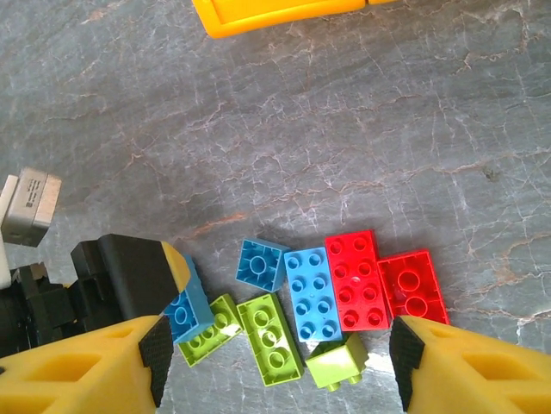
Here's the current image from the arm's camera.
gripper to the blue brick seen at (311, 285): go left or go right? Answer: The answer is right.
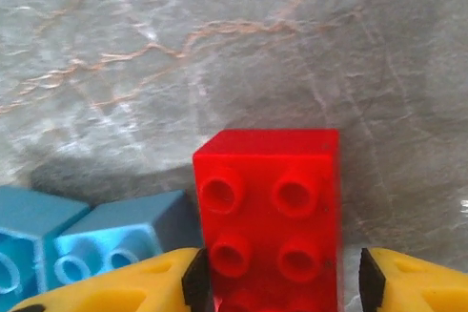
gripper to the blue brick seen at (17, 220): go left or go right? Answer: The answer is left.
